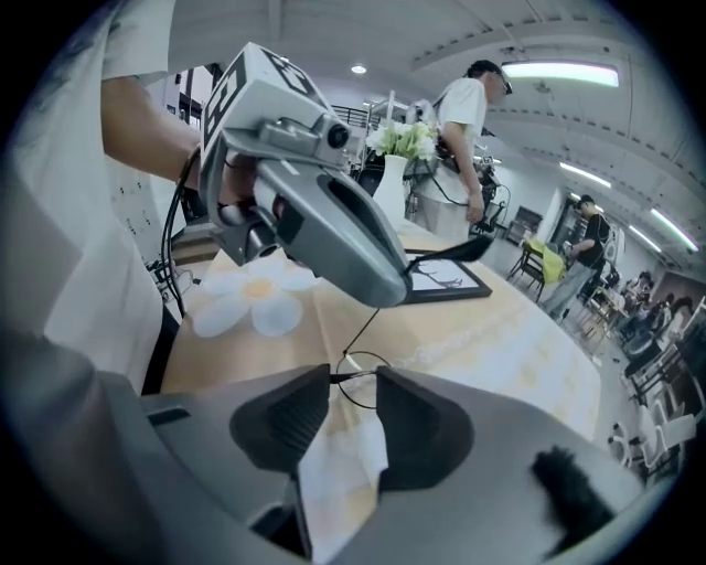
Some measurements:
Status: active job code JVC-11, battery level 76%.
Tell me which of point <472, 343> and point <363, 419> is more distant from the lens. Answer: point <472, 343>
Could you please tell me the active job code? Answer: The active job code is JVC-11.
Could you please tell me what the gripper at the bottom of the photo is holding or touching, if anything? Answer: Thin, dark wire-framed glasses
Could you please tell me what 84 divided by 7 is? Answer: 12
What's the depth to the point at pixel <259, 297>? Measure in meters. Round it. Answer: ~0.20 meters
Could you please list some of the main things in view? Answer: Grippers, table, vase, picture frame, people, chairs
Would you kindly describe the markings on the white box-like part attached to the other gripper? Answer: Black-and-white blocky square markers
